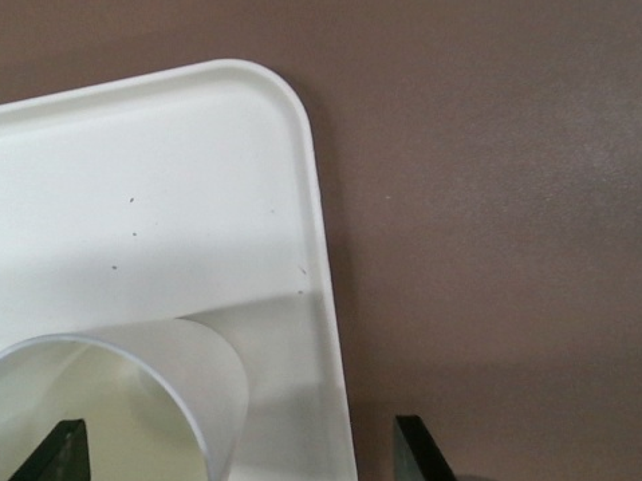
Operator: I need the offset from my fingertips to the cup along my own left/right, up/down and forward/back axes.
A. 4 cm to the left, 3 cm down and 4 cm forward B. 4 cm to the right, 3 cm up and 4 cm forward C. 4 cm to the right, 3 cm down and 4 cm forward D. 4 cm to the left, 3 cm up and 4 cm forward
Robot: A
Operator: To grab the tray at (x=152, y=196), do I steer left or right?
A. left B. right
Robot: A
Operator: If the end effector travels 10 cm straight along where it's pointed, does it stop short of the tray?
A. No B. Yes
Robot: A
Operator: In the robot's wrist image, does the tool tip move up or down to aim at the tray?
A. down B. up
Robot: B
